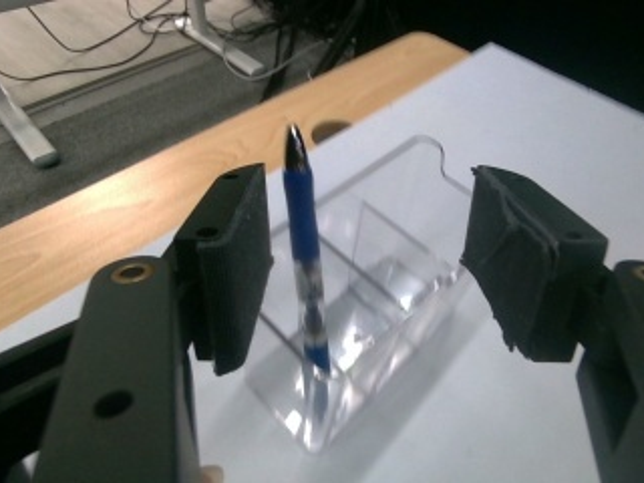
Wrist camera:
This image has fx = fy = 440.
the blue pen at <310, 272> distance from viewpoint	18 cm
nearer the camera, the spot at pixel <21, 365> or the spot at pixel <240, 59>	The spot at pixel <21, 365>
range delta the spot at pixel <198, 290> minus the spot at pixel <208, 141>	-31 cm
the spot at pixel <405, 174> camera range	23 cm
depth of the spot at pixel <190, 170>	37 cm
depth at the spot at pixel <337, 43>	142 cm
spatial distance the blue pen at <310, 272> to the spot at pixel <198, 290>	10 cm
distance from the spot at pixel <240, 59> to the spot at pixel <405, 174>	158 cm
